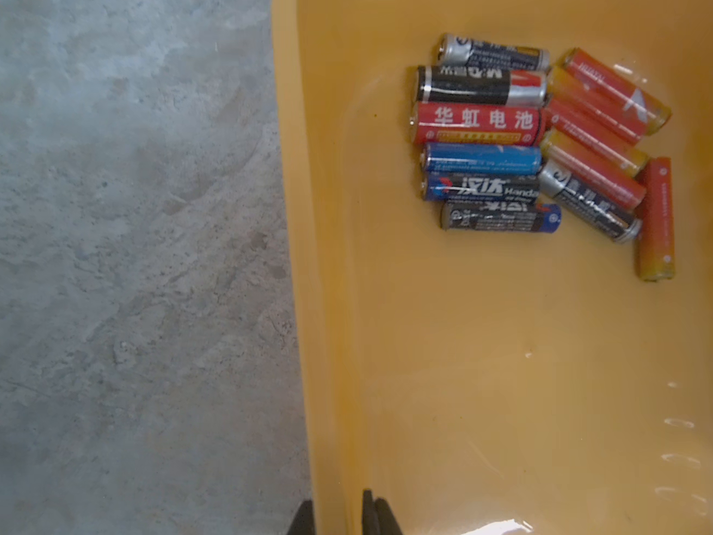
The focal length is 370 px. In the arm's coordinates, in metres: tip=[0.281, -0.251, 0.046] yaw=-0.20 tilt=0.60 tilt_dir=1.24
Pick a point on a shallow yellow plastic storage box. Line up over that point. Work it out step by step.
Shallow yellow plastic storage box: at (616, 443)
Where the gripper would land: (348, 507)
Offset right in the picture ~ 0.110 m
Offset up in the picture ~ 0.003 m
Picture right, in the arm's axes = (cos(yaw), sin(yaw)) = (cos(-0.20), sin(-0.20)) = (0.980, -0.199)
Picture up, in the arm's axes = (-sin(yaw), cos(yaw)) = (0.199, 0.980)
Move = offset right * picture right + offset up * picture up = 0.110 * (0.980, -0.199) + 0.003 * (0.199, 0.980) = (0.108, -0.019) m
Target = tip + move = (0.281, -0.251) + (0.108, -0.019) = (0.389, -0.270) m
Length of the move = sqrt(0.108**2 + (-0.019)**2) = 0.110 m
Already lined up (within 0.02 m)? 0.110 >= 0.02, so no
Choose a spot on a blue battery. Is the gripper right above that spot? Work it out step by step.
Blue battery: at (445, 157)
Where the gripper would land: (348, 507)
Offset right in the picture ~ 0.040 m
Offset up in the picture ~ 0.106 m
Picture right, in the arm's axes = (cos(yaw), sin(yaw)) = (cos(-0.20), sin(-0.20)) = (0.980, -0.199)
Picture up, in the arm's axes = (-sin(yaw), cos(yaw)) = (0.199, 0.980)
Move = offset right * picture right + offset up * picture up = 0.040 * (0.980, -0.199) + 0.106 * (0.199, 0.980) = (0.060, 0.096) m
Target = tip + move = (0.281, -0.251) + (0.060, 0.096) = (0.341, -0.155) m
Length of the move = sqrt(0.060**2 + 0.096**2) = 0.113 m
Lined up (within 0.02 m)? 0.113 >= 0.02, so no
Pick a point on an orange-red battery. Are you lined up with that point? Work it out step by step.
Orange-red battery: at (442, 123)
Where the gripper would land: (348, 507)
Offset right in the picture ~ 0.039 m
Offset up in the picture ~ 0.119 m
Picture right, in the arm's axes = (cos(yaw), sin(yaw)) = (cos(-0.20), sin(-0.20)) = (0.980, -0.199)
Picture up, in the arm's axes = (-sin(yaw), cos(yaw)) = (0.199, 0.980)
Move = offset right * picture right + offset up * picture up = 0.039 * (0.980, -0.199) + 0.119 * (0.199, 0.980) = (0.062, 0.109) m
Target = tip + move = (0.281, -0.251) + (0.062, 0.109) = (0.343, -0.142) m
Length of the move = sqrt(0.062**2 + 0.109**2) = 0.125 m
Lined up (within 0.02 m)? 0.125 >= 0.02, so no
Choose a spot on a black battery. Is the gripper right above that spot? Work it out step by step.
Black battery: at (561, 184)
Where the gripper would land: (348, 507)
Offset right in the picture ~ 0.089 m
Offset up in the picture ~ 0.099 m
Picture right, in the arm's axes = (cos(yaw), sin(yaw)) = (cos(-0.20), sin(-0.20)) = (0.980, -0.199)
Picture up, in the arm's axes = (-sin(yaw), cos(yaw)) = (0.199, 0.980)
Move = offset right * picture right + offset up * picture up = 0.089 * (0.980, -0.199) + 0.099 * (0.199, 0.980) = (0.107, 0.079) m
Target = tip + move = (0.281, -0.251) + (0.107, 0.079) = (0.388, -0.172) m
Length of the move = sqrt(0.107**2 + 0.079**2) = 0.133 m
Lined up (within 0.02 m)? 0.133 >= 0.02, so no
